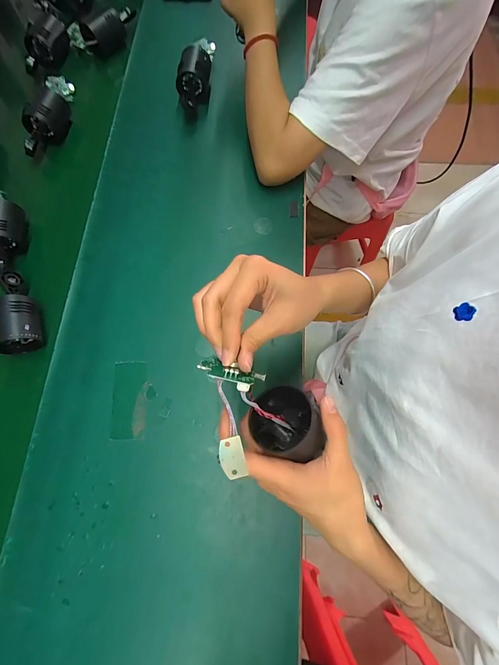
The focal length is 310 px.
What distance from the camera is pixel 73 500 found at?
372mm

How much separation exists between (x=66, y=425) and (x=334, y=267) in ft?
3.832

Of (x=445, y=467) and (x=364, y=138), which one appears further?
(x=364, y=138)

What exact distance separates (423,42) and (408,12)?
52 mm

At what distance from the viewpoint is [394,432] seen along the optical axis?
0.864 ft

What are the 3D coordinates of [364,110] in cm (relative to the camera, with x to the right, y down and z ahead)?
(16.4, -31.8, 44.0)

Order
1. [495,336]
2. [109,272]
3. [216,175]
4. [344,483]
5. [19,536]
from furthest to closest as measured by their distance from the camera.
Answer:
1. [216,175]
2. [109,272]
3. [19,536]
4. [344,483]
5. [495,336]

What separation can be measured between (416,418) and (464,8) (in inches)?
20.38

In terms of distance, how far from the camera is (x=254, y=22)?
0.491m

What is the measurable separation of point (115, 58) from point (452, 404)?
0.873m

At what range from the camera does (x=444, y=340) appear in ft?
0.752

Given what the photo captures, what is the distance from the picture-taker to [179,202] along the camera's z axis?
0.509 meters

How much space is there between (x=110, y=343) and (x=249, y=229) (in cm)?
27.0

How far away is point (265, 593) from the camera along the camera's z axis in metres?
0.346

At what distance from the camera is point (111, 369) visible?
42.1 cm

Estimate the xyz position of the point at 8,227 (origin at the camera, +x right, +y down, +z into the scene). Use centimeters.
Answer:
(-35.7, -15.5, 45.6)

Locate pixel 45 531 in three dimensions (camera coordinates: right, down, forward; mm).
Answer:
(-242, 236, 365)

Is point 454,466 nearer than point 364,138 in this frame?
Yes

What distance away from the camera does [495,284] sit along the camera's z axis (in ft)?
0.673

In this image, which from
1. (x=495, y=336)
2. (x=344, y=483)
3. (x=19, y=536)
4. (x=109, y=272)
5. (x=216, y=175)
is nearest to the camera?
(x=495, y=336)

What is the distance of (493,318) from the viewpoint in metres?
0.203

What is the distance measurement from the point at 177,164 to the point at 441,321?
49.1 cm

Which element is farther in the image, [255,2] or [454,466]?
[255,2]
